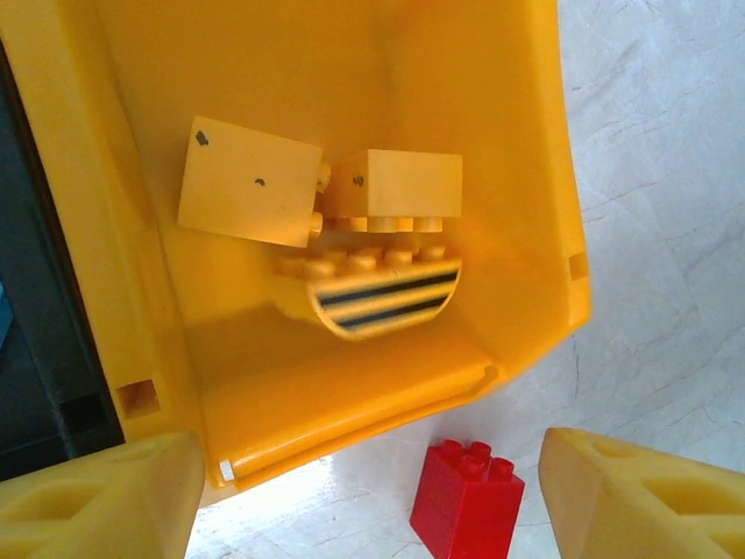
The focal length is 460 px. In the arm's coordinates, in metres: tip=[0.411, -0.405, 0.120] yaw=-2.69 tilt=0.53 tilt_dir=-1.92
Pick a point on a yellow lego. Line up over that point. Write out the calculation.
Yellow lego: pixel (252, 181)
Spot straight below the gripper: (277, 354)
Offset right in the picture ≈ -0.013 m
Offset up in the picture ≈ 0.060 m
Picture right, in the arm's axes = (cos(yaw), sin(yaw)) = (cos(-2.69), sin(-2.69)) = (-0.900, -0.436)
Picture up, in the arm's axes = (-sin(yaw), cos(yaw)) = (0.436, -0.900)
Move = offset right · picture right + offset up · picture up = -0.013 · (-0.900, -0.436) + 0.060 · (0.436, -0.900) = (0.038, -0.048) m
Target = tip + move = (0.411, -0.405) + (0.038, -0.048) = (0.449, -0.453) m
Distance to move = √(0.038² + (-0.048)²) = 0.061 m
Lined up before the move (within 0.02 m)? 0.061 ≥ 0.02, so no
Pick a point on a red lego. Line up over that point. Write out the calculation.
Red lego: pixel (469, 494)
Spot straight below the gripper: (277, 354)
Offset right in the picture ≈ 0.070 m
Offset up in the picture ≈ -0.058 m
Picture right, in the arm's axes = (cos(yaw), sin(yaw)) = (cos(-2.69), sin(-2.69)) = (-0.900, -0.436)
Picture up, in the arm's axes = (-sin(yaw), cos(yaw)) = (0.436, -0.900)
Move = offset right · picture right + offset up · picture up = 0.070 · (-0.900, -0.436) + (-0.058) · (0.436, -0.900) = (-0.088, 0.022) m
Target = tip + move = (0.411, -0.405) + (-0.088, 0.022) = (0.323, -0.383) m
Distance to move = √((-0.088)² + 0.022²) = 0.091 m
Lined up before the move (within 0.02 m)? 0.091 ≥ 0.02, so no
